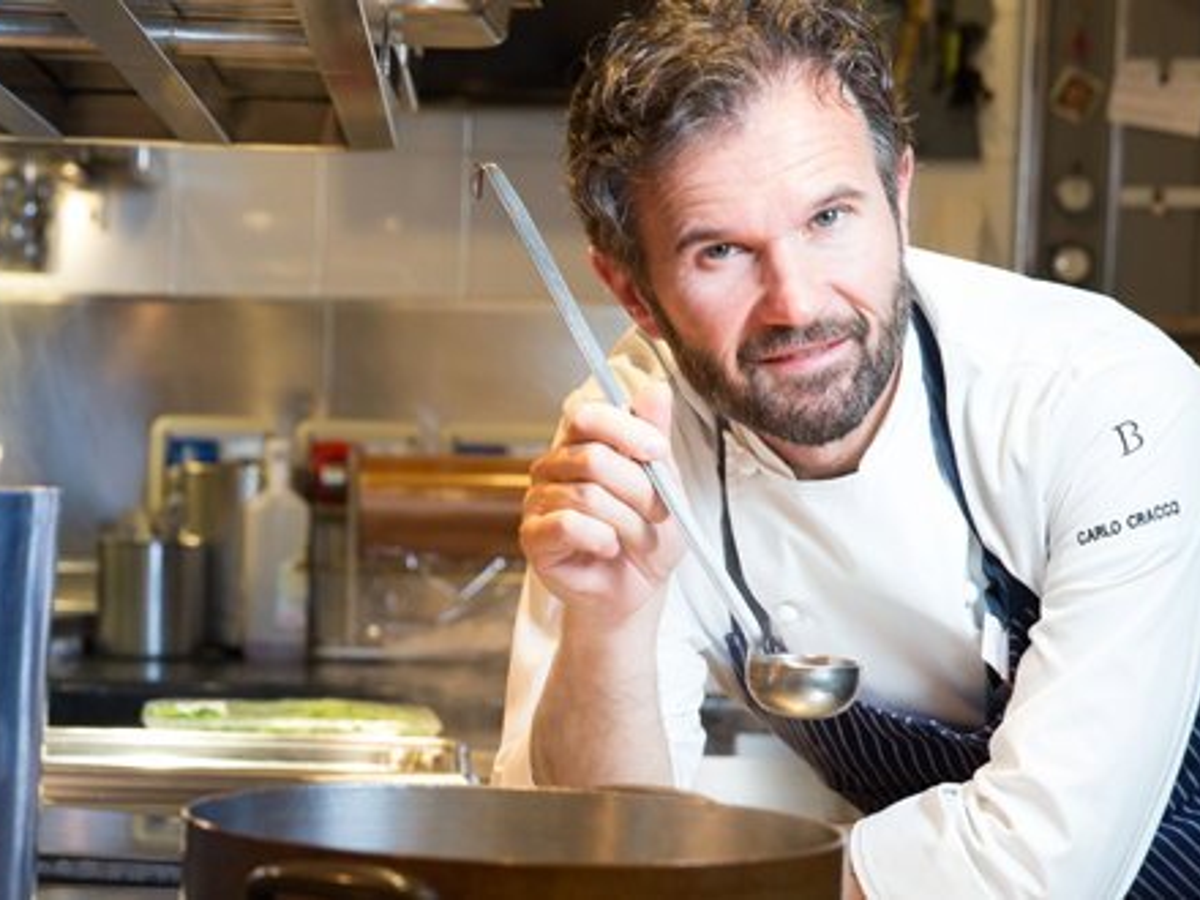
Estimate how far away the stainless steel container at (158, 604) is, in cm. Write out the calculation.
Edge pixels: (151, 534), (151, 660)
Real size ≈ 20.0 cm
Size in the image = 660 − 534 = 126 px
Focal length ≈ 2280 px
Distance from the camera = focal length × real size / size in the image = 2280 × 20.0 / 126 = 361.9 cm
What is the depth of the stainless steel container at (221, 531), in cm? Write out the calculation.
Edge pixels: (216, 461), (216, 647)
Real size ≈ 30.7 cm
Size in the image = 647 − 461 = 186 px
Distance from the camera = focal length × real size / size in the image = 2280 × 30.7 / 186 = 376.3 cm
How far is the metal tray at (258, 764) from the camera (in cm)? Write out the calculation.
Edge pixels: (43, 767), (474, 767)
Real size ≈ 38.0 cm
Size in the image = 474 − 43 = 431 px
Distance from the camera = focal length × real size / size in the image = 2280 × 38.0 / 431 = 201.0 cm
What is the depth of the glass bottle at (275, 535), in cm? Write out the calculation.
Edge pixels: (278, 438), (272, 662)
Real size ≈ 36.1 cm
Size in the image = √((278 − 272)² + (662 − 438)²) = 224 px
Distance from the camera = focal length × real size / size in the image = 2280 × 36.1 / 224 = 367.4 cm
